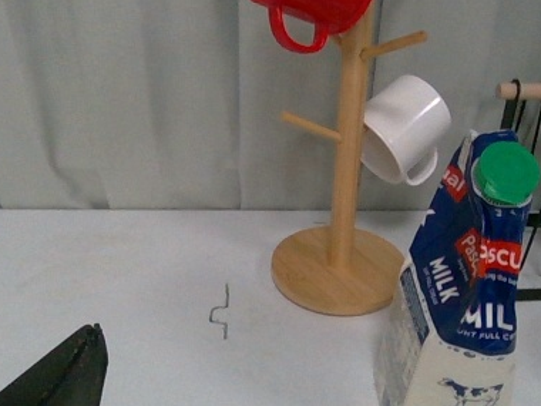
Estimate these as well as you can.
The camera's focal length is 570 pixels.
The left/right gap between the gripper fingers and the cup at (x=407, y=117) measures 9.6 centimeters right.
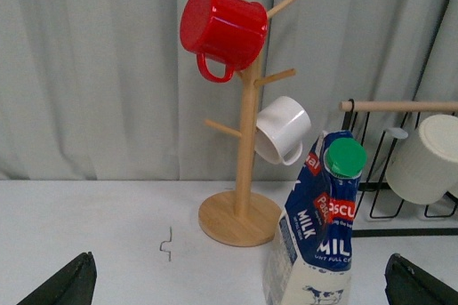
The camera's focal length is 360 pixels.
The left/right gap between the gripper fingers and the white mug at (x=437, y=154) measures 26.1 centimeters right.
